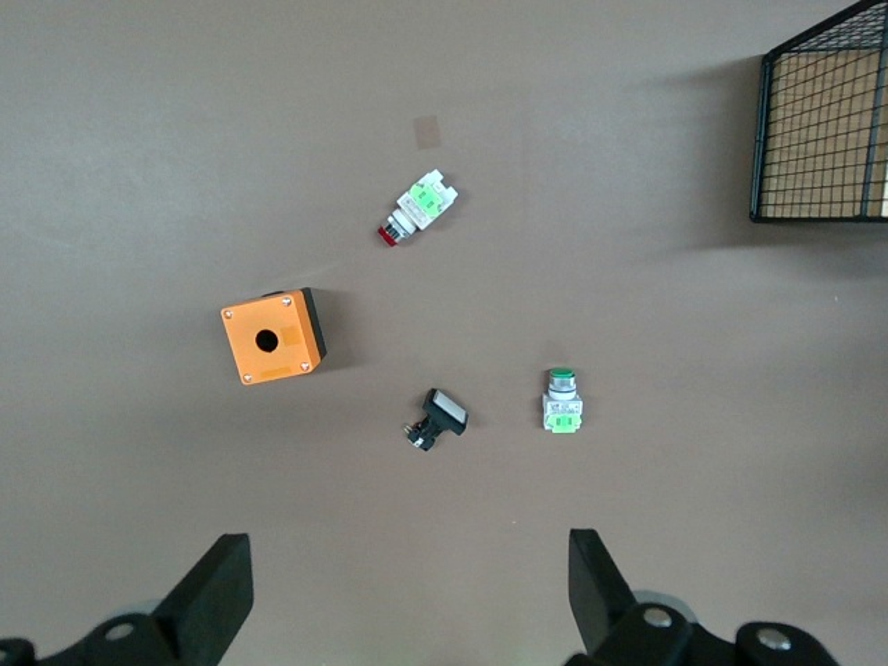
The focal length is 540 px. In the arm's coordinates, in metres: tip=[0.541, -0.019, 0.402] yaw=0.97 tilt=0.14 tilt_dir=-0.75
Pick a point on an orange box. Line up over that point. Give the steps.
Orange box: at (275, 339)
Where the gripper would land: (446, 309)
Gap right in the image: about -0.164 m
Gap up in the image: about -0.017 m
Image right, in the arm's axes = (cos(yaw), sin(yaw)) = (cos(0.97), sin(0.97)) = (0.565, 0.825)
Image up, in the arm's axes = (-sin(yaw), cos(yaw)) = (-0.825, 0.565)
Move = gap right * image right + gap up * image up = -0.164 * (0.565, 0.825) + (-0.017) * (-0.825, 0.565) = (-0.079, -0.145) m
New position = tip + move = (0.541, -0.019) + (-0.079, -0.145) = (0.462, -0.164) m
Distance to move = sqrt((-0.079)^2 + (-0.145)^2) = 0.165 m
Lined up before the move (within 0.02 m)? 0.165 >= 0.02, so no
